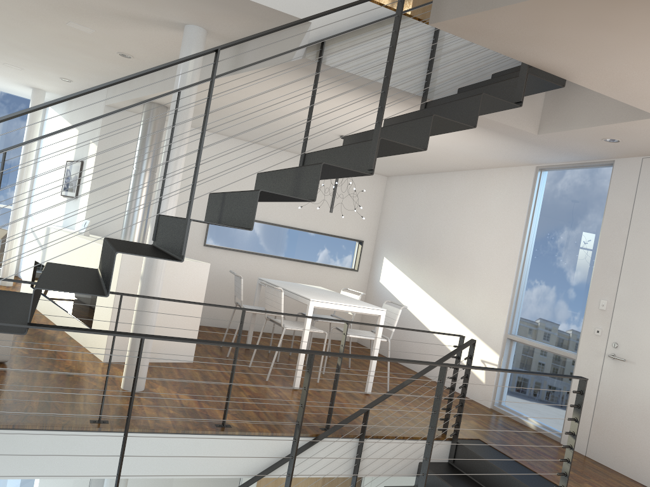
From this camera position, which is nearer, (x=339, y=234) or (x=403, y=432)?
(x=403, y=432)

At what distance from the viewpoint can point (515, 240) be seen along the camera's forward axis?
5047mm

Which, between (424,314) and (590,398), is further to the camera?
(424,314)

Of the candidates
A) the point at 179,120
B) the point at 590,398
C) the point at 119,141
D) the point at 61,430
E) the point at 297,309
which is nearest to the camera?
the point at 61,430

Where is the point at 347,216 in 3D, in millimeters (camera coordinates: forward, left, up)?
(7147, -286, 530)

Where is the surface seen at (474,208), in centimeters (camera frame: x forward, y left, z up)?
(564, -150, 50)

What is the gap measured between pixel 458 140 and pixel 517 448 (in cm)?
239

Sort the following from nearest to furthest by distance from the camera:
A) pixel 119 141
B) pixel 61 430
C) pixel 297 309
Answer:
pixel 61 430
pixel 119 141
pixel 297 309

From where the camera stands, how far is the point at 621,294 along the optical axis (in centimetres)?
401

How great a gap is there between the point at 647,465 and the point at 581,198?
6.69ft

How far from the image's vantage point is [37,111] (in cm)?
675

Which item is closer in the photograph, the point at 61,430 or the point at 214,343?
the point at 214,343

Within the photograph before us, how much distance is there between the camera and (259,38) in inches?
144

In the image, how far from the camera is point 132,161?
6.05 metres

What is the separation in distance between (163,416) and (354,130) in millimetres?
2863

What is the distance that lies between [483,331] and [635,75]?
3.04 m

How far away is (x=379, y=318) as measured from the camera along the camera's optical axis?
471cm

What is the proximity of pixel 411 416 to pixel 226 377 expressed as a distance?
1462mm

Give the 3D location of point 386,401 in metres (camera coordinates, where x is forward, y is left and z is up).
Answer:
(4.58, -0.50, -1.17)

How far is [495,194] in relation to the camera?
5.39m

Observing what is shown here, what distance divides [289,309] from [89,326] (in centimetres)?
280

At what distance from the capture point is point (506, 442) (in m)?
4.06

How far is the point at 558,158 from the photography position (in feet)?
14.9
